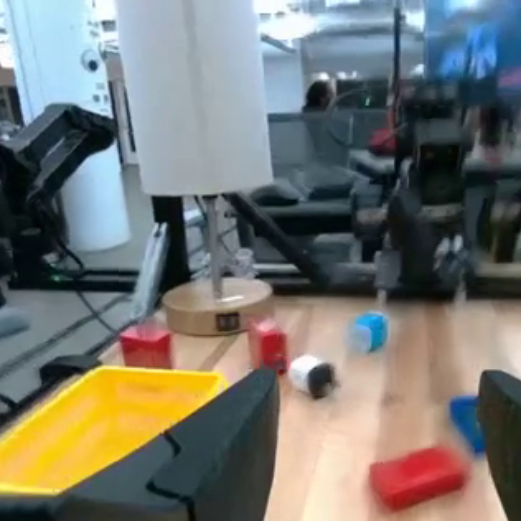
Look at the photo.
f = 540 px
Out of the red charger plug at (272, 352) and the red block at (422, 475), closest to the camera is the red block.
